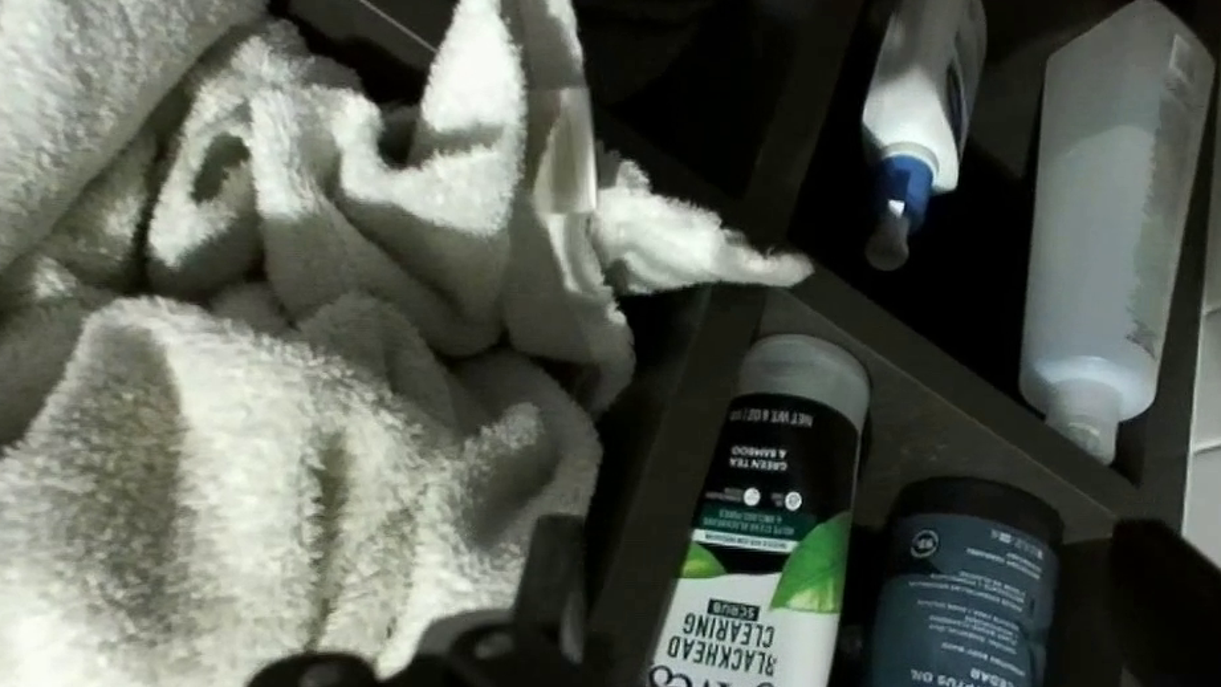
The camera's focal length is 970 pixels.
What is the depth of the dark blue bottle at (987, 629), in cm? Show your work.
Real span ≈ 6.4 cm
Endpoints: (873, 609), (1050, 641)
Apparent span = √((1050 - 873)² + (641 - 609)²) = 180 px
Distance = focal length × real span / apparent span = 970 × 6.4 / 180 = 34.5 cm
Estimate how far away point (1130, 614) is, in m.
0.154
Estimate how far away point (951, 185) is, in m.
0.449
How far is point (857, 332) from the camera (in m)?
0.319
